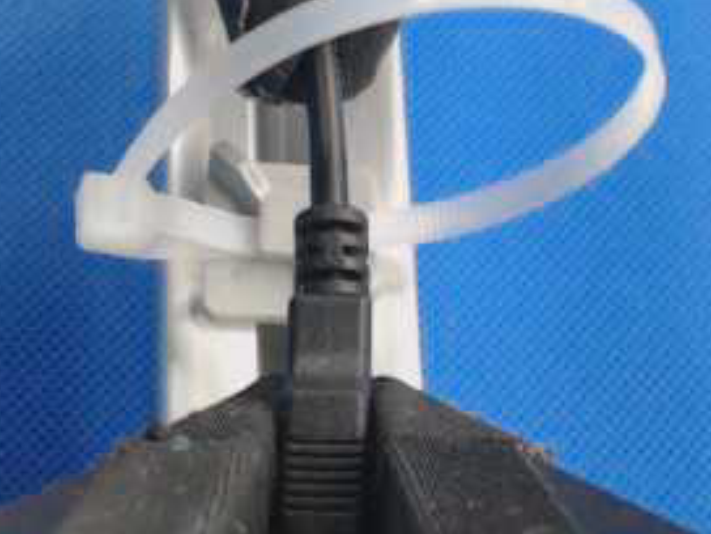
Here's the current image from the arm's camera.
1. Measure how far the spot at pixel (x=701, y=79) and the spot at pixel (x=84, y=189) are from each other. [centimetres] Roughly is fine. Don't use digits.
eleven centimetres
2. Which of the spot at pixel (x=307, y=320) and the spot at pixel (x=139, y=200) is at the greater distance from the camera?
the spot at pixel (x=139, y=200)
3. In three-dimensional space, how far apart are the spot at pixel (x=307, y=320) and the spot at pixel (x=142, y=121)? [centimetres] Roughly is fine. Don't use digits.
nine centimetres
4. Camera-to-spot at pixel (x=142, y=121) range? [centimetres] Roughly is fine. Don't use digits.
twenty-three centimetres
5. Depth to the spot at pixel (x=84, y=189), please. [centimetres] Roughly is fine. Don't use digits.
eighteen centimetres
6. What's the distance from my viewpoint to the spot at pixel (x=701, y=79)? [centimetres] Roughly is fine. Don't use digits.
twenty-five centimetres
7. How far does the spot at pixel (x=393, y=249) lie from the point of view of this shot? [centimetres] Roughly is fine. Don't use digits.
nineteen centimetres
